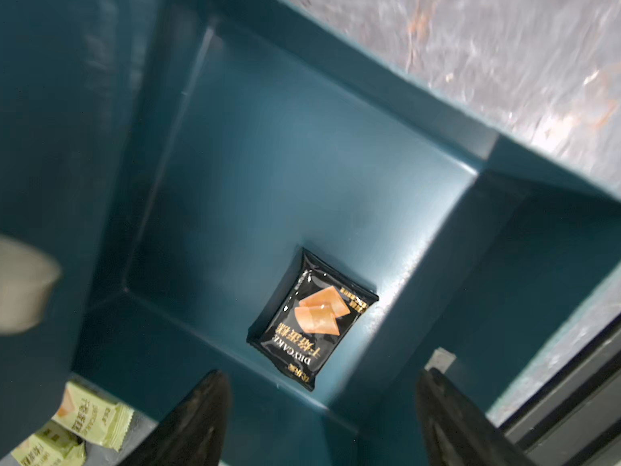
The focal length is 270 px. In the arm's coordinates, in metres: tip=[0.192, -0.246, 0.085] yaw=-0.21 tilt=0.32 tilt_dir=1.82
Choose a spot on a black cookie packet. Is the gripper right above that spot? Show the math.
Black cookie packet: at (320, 309)
Where the gripper would land: (338, 299)
Error right in the picture ~ -0.011 m
Error up in the picture ~ -0.006 m
Picture right, in the arm's axes = (cos(yaw), sin(yaw)) = (cos(-0.21), sin(-0.21)) = (0.978, -0.208)
Picture up, in the arm's axes = (-sin(yaw), cos(yaw)) = (0.208, 0.978)
Move = error right * picture right + error up * picture up = -0.011 * (0.978, -0.208) + (-0.006) * (0.208, 0.978) = (-0.012, -0.004) m
New position = tip + move = (0.192, -0.246) + (-0.012, -0.004) = (0.180, -0.250) m
Length of the move = sqrt((-0.012)**2 + (-0.004)**2) = 0.013 m
Lined up (within 0.02 m)? 0.013 < 0.02, so yes
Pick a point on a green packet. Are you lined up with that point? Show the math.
Green packet: at (95, 418)
Where the gripper would land: (338, 299)
Error right in the picture ~ -0.191 m
Error up in the picture ~ -0.107 m
Picture right, in the arm's axes = (cos(yaw), sin(yaw)) = (cos(-0.21), sin(-0.21)) = (0.978, -0.208)
Picture up, in the arm's axes = (-sin(yaw), cos(yaw)) = (0.208, 0.978)
Move = error right * picture right + error up * picture up = -0.191 * (0.978, -0.208) + (-0.107) * (0.208, 0.978) = (-0.209, -0.065) m
New position = tip + move = (0.192, -0.246) + (-0.209, -0.065) = (-0.017, -0.311) m
Length of the move = sqrt((-0.209)**2 + (-0.065)**2) = 0.219 m
Lined up (within 0.02 m)? 0.219 >= 0.02, so no
